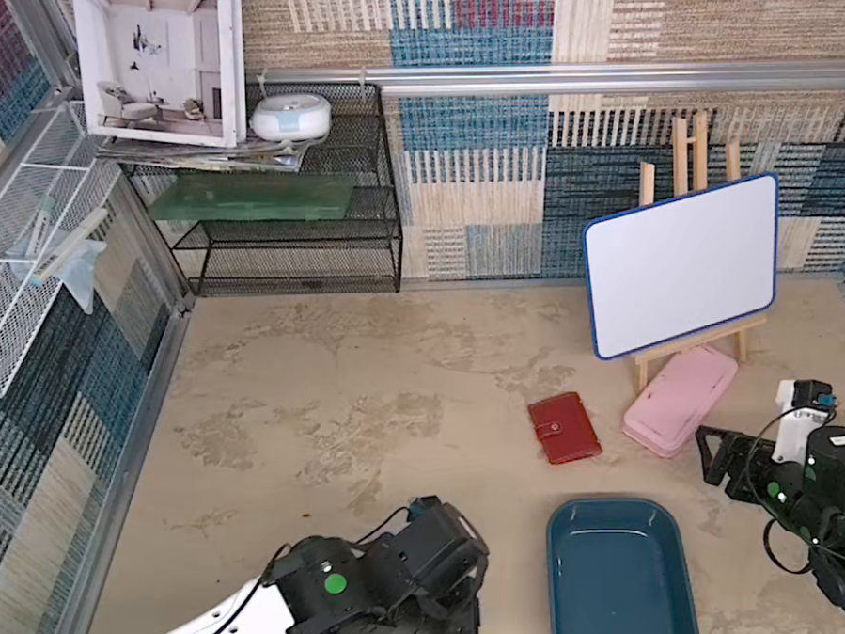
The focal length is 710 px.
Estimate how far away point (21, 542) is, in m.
0.853
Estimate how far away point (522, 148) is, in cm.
107.3
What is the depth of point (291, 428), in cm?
105.4
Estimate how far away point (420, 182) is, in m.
1.117
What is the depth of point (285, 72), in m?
0.951
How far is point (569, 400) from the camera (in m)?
1.073
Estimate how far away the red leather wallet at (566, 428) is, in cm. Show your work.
Edges: (552, 397), (579, 460)
Real size ≈ 10.5 cm
Size in pixels = √((579 − 552)² + (460 − 397)²) = 69 px
Depth = focal length × real size / size in pixels = 710 × 10.5 / 69 = 108.0 cm
